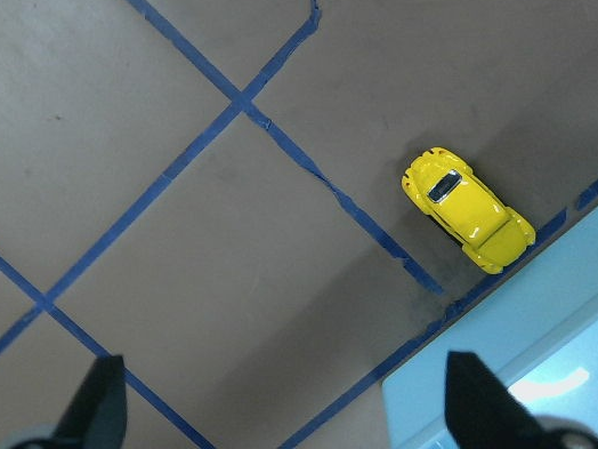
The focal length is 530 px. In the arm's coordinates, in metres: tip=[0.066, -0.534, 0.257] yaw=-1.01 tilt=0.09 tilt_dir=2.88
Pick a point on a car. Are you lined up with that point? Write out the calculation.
Car: at (439, 183)
Spot straight below the gripper: (281, 198)
Error right in the picture ≈ 0.112 m
Error up in the picture ≈ 0.017 m
Picture right, in the arm's axes = (cos(yaw), sin(yaw)) = (cos(-1.01), sin(-1.01)) = (0.532, -0.847)
Picture up, in the arm's axes = (-sin(yaw), cos(yaw)) = (0.847, 0.532)
Move = error right × picture right + error up × picture up = 0.112 × (0.532, -0.847) + 0.017 × (0.847, 0.532) = (0.074, -0.086) m
Target = tip + move = (0.066, -0.534) + (0.074, -0.086) = (0.140, -0.620) m
Length of the move = √(0.074² + (-0.086)²) = 0.113 m
Lined up (within 0.02 m)? 0.113 ≥ 0.02, so no
